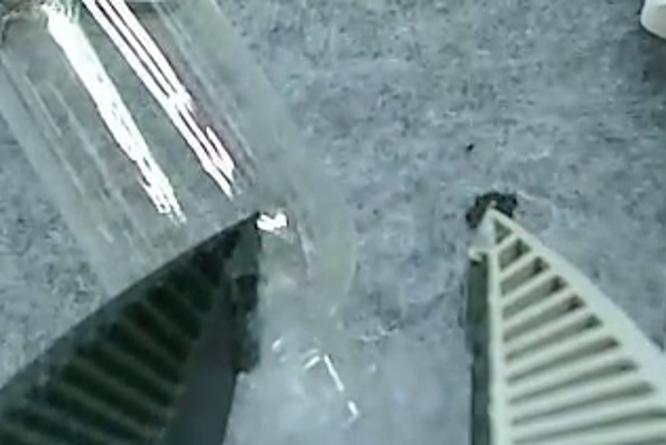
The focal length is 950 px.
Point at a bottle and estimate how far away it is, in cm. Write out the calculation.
Location: (146, 114)
Edge pixels: (55, 200), (260, 71)
Span in the image = sqrt((260 - 55)**2 + (200 - 71)**2) = 242 px
True span ~ 4.8 cm
Distance from the camera = focal length * true span / span in the image = 950 * 4.8 / 242 = 18.8 cm
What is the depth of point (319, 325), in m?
0.173
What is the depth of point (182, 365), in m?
0.108
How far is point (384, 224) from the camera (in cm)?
17.4
